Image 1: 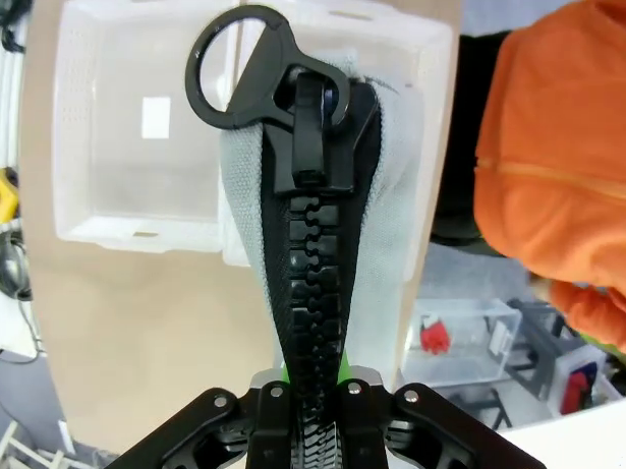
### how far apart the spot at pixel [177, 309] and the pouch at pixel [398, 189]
approximately 44.7 centimetres

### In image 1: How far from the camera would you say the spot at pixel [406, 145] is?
approximately 10.5 centimetres

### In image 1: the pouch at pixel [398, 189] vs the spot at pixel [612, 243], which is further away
the spot at pixel [612, 243]

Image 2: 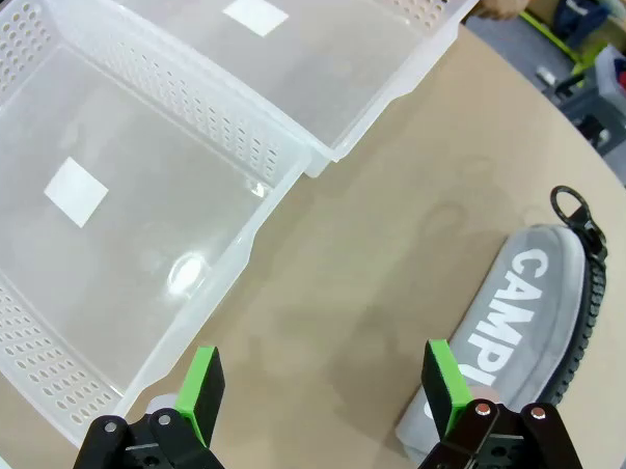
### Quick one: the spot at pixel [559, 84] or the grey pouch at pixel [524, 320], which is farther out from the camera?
the spot at pixel [559, 84]

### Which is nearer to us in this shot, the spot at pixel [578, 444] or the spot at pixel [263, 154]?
the spot at pixel [263, 154]

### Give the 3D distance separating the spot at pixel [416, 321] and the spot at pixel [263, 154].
approximately 16.1 centimetres

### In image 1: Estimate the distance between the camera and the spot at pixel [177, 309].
approximately 48.7 centimetres

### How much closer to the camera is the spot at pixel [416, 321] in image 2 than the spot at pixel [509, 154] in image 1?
14.7 centimetres

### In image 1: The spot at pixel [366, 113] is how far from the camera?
approximately 9.7 centimetres

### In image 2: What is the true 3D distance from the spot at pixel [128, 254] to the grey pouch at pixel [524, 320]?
approximately 28.3 centimetres

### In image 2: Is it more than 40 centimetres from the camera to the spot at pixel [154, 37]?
no

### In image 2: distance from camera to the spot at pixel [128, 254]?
approximately 24.4 centimetres

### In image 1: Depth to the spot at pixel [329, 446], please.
approximately 10.1 centimetres

